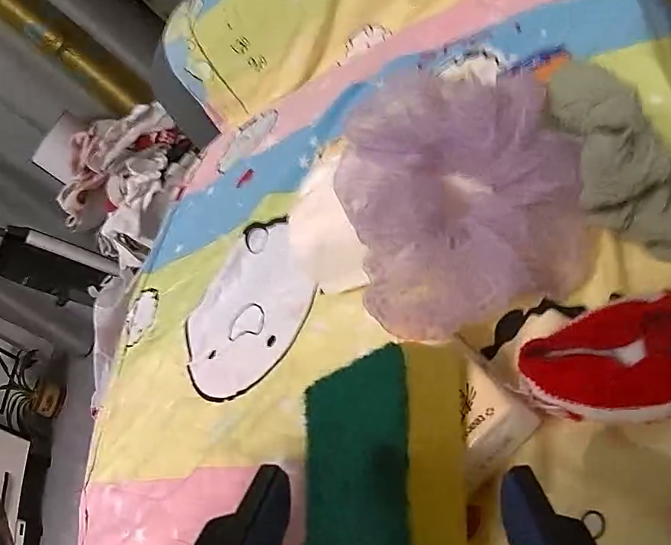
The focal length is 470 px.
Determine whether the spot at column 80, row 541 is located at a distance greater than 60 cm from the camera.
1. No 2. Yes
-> 1. No
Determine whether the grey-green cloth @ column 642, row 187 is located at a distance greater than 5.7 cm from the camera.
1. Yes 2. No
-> 1. Yes
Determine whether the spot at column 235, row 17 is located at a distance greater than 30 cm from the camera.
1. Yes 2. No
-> 1. Yes
